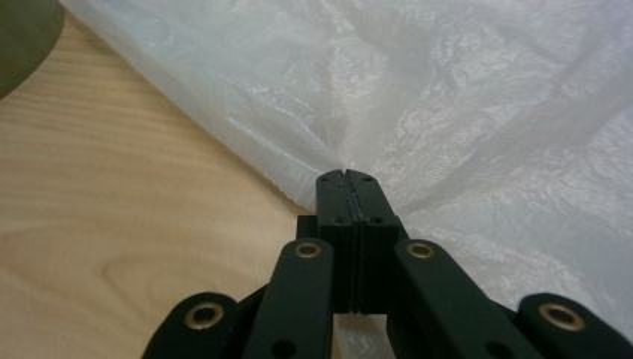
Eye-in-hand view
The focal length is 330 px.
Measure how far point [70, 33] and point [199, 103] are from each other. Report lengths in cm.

They're about 13.2 centimeters apart.

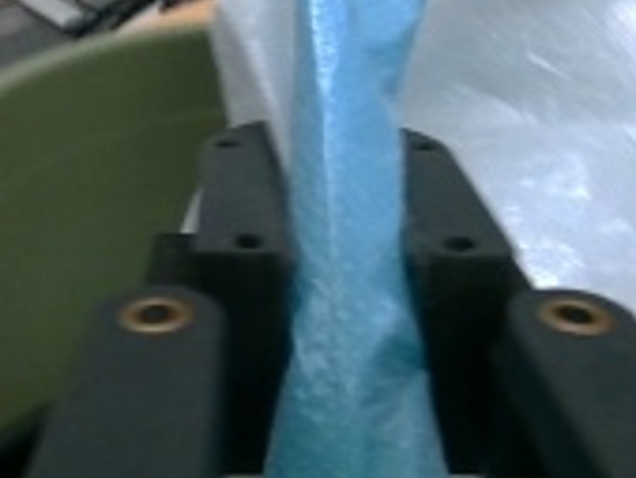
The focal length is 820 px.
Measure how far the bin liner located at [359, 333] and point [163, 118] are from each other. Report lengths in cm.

They're about 19.5 centimeters apart.

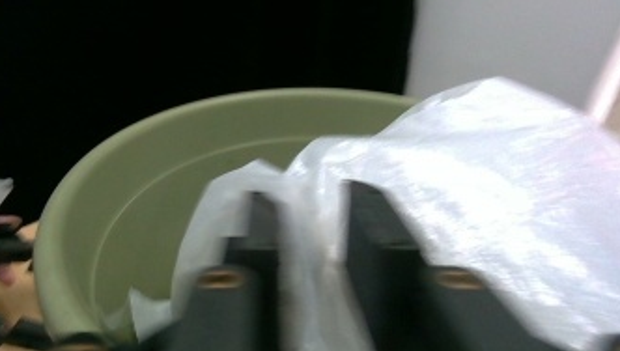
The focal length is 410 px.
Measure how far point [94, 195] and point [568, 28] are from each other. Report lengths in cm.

They're about 175.0 centimeters apart.

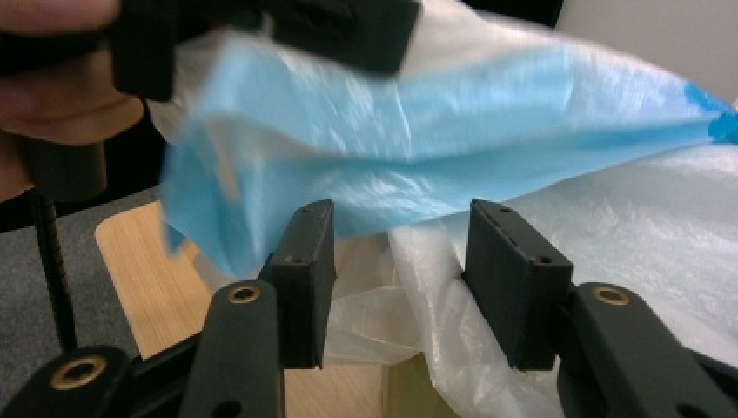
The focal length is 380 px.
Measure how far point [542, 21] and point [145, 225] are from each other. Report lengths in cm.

They're about 176.5 centimeters apart.

